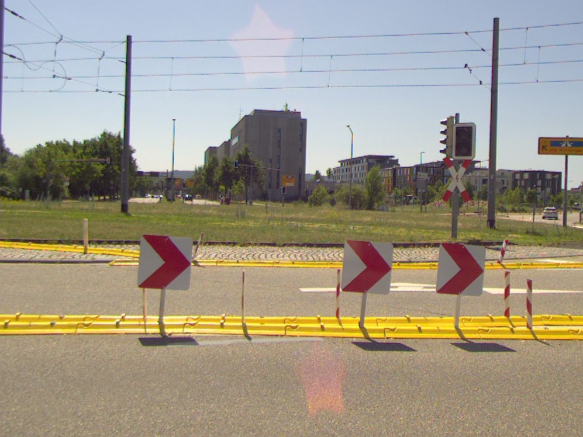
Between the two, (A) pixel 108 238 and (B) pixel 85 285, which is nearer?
(B) pixel 85 285

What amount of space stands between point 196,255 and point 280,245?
5.81m

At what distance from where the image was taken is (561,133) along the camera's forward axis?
25282mm

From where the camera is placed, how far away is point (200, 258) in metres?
5.83

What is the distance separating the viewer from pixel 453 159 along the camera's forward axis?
636 inches

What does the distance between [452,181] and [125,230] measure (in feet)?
29.5

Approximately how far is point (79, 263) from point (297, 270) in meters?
3.39

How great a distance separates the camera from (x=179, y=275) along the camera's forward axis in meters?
5.83

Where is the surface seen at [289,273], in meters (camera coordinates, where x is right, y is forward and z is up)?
(-0.02, 8.77, -0.79)

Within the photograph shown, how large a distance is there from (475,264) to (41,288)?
16.2 feet

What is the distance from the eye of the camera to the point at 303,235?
43.0ft

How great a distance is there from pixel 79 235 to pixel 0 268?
6.65m

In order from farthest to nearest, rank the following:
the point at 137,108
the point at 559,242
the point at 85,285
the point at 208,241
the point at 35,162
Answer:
the point at 35,162 > the point at 137,108 > the point at 559,242 > the point at 85,285 > the point at 208,241

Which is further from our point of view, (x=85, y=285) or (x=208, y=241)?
(x=85, y=285)

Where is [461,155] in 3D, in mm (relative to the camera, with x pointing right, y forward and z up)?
(4834, 16085, 1717)

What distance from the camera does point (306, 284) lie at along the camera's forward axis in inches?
314

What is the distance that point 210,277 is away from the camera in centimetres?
588

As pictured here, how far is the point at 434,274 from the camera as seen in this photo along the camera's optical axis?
9265 mm

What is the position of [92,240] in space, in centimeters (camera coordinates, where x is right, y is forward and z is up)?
(-373, 1098, -38)

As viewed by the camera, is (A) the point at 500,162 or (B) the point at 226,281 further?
(A) the point at 500,162

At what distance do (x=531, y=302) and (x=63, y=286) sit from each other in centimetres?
556

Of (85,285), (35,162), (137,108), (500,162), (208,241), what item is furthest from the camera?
(35,162)

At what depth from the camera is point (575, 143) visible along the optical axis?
25.1 meters
